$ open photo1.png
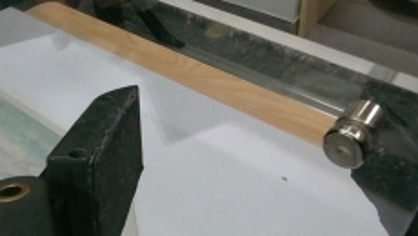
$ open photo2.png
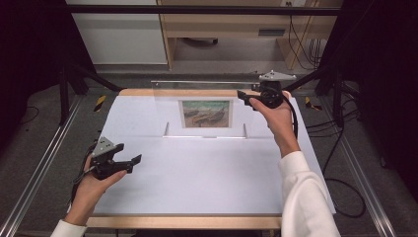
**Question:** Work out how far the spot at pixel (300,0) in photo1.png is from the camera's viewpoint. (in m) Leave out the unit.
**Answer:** 1.41

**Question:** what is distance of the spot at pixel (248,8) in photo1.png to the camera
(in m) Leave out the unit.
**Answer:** 1.57

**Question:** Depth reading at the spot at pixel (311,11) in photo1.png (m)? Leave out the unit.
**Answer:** 1.49

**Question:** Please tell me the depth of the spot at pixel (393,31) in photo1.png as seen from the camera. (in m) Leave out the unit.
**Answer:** 1.52

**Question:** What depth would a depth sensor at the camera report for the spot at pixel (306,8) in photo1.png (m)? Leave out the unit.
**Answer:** 1.43

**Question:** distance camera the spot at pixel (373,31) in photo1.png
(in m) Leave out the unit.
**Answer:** 1.53

